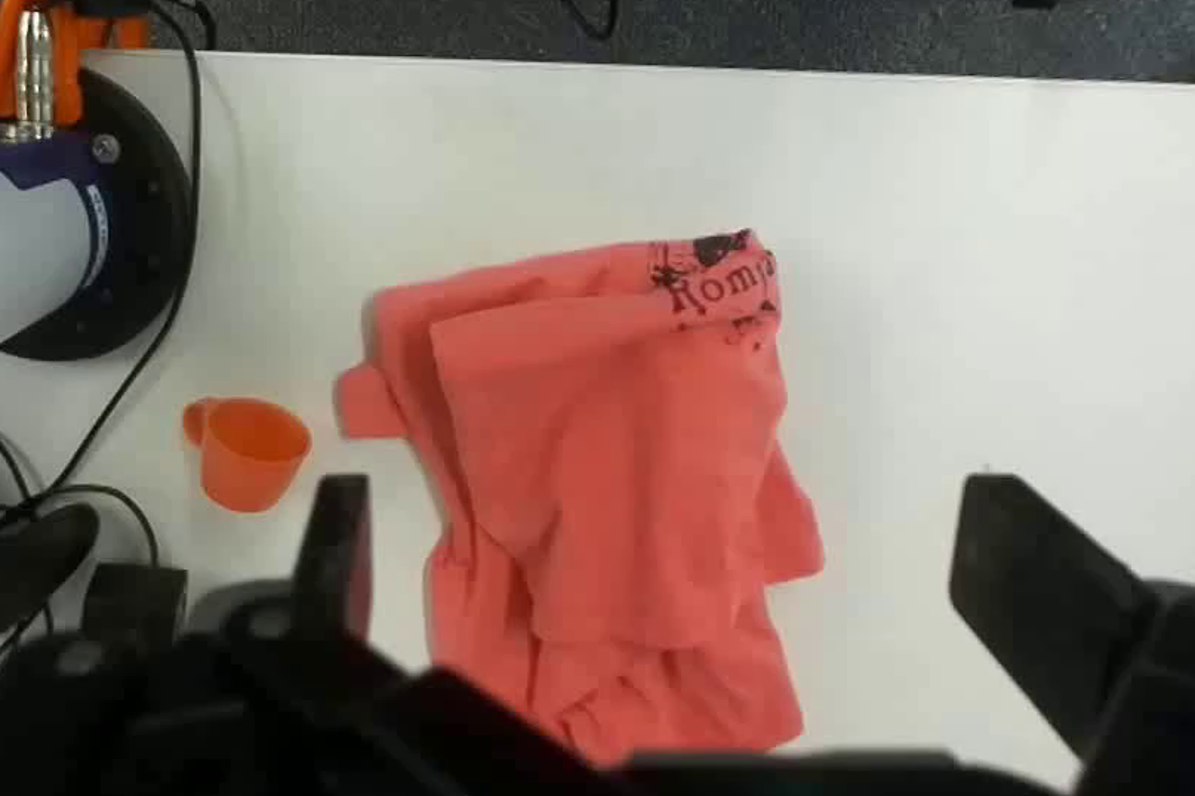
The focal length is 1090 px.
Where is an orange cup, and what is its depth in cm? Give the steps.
Position in the image: (250, 456)
Edges: (196, 454), (308, 454)
Apparent span = 308 − 196 = 112 px
Physical span ≈ 6.1 cm
Depth = focal length × physical span / apparent span = 1090 × 6.1 / 112 = 59.4 cm
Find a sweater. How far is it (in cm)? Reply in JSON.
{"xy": [607, 457], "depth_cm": 55.5}
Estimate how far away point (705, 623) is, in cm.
56.4
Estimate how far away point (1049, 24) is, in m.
1.278
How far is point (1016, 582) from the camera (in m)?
0.142
